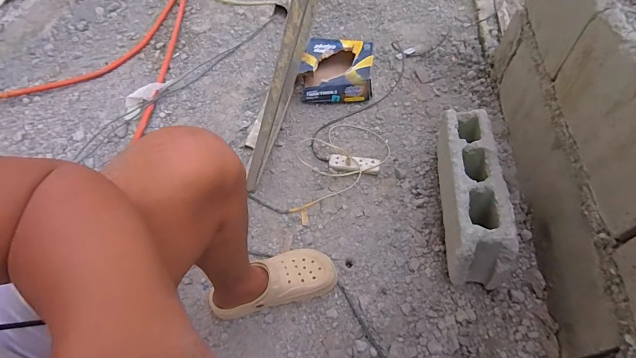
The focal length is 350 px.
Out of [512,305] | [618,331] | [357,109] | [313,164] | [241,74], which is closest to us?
[618,331]

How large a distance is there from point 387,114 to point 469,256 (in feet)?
2.098

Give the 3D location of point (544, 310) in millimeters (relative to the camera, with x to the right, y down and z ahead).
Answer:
(482, 279, 754)

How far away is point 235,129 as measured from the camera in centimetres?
115.9

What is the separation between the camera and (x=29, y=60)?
152.2cm

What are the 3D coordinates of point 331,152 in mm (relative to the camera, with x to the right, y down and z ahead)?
(41, -83, 1073)

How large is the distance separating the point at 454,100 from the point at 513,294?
0.676 meters

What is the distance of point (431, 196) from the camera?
0.966 metres

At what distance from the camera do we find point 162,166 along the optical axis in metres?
0.361

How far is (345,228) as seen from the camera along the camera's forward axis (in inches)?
36.25

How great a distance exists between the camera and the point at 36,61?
1.513m

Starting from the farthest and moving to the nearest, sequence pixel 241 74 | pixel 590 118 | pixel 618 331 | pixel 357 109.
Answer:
pixel 241 74 > pixel 357 109 > pixel 590 118 > pixel 618 331

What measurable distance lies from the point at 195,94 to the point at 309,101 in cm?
43.4

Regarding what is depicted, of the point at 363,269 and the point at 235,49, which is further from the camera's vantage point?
the point at 235,49

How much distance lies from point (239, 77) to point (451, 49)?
858mm

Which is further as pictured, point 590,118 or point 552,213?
point 552,213

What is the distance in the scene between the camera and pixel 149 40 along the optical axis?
1.513 metres

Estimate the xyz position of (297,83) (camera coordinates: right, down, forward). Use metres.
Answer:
(-0.075, -0.352, 1.262)

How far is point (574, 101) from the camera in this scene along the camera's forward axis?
74.4 cm

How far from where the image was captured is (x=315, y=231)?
92.3 cm

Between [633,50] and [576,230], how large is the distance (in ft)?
1.068

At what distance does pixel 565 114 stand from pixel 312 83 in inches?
30.38
